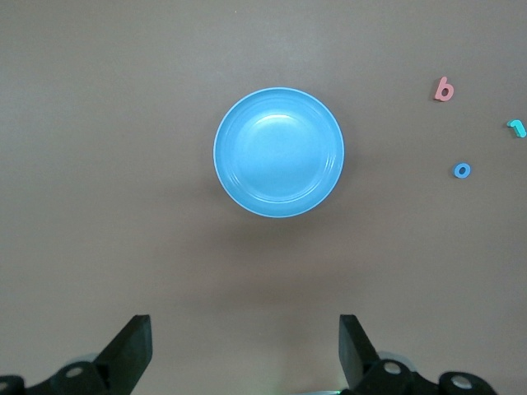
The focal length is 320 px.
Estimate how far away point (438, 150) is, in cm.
50.1
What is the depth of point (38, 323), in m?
0.598
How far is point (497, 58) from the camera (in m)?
0.462
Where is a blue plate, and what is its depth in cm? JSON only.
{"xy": [278, 144], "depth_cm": 49.7}
